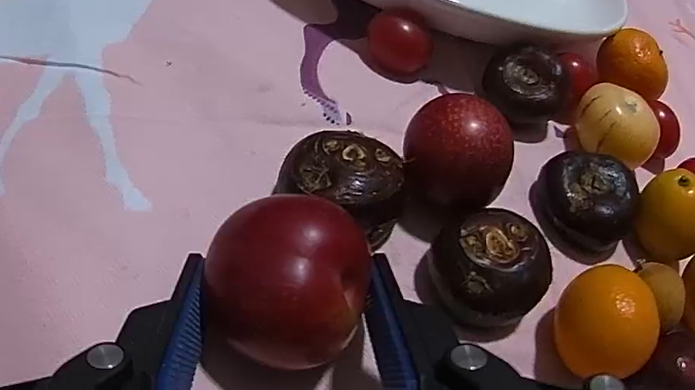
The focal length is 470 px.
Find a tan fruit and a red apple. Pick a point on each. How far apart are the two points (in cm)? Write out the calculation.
Tan fruit: at (662, 278), depth ≈ 11.8 cm
Red apple: at (285, 278), depth ≈ 9.5 cm
Gap across the image ≈ 12.9 cm
Depth gap = 11.8 − 9.5 = 2.3 cm
Straight-line distance = √(gap across the image² + depth gap²) = √(12.9² + 2.3²) = 13.1 cm
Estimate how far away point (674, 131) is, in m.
0.178
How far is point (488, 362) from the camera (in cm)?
7.4
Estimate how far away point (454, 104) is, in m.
0.147
